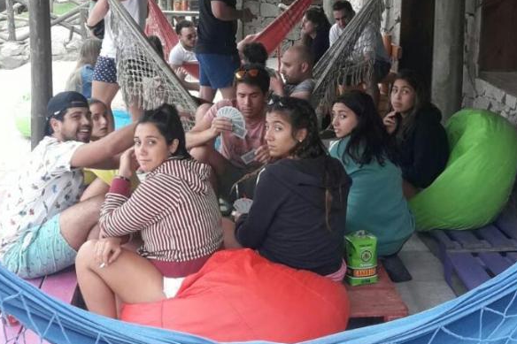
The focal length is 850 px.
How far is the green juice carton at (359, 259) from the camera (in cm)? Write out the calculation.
Endpoints: (361, 231), (362, 285)
Real size ≈ 16.4 cm
Size in the image = √((362 − 361)² + (285 − 231)²) = 54 px
Depth = focal length × real size ÷ size in the image = 850 × 16.4 ÷ 54 = 258.1 cm
